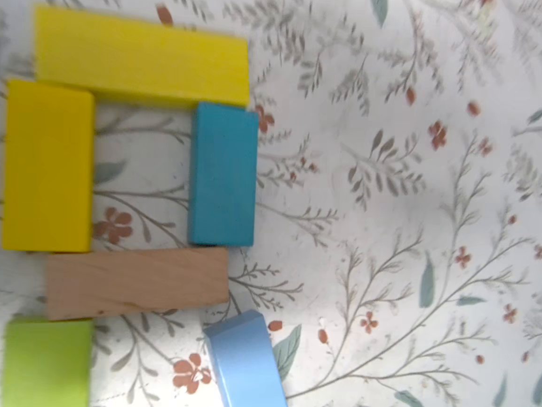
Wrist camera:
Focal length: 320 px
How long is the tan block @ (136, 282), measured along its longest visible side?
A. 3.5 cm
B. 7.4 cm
B.

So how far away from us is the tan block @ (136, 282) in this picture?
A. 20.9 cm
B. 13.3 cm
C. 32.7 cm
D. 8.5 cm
B.

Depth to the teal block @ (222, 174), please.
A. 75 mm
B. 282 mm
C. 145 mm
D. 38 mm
C.

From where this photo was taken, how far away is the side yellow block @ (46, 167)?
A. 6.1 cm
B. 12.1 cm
B.

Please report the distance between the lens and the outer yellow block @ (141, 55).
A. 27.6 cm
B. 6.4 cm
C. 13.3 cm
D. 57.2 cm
C.

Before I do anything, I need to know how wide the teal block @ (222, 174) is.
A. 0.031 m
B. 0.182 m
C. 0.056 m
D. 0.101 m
A.

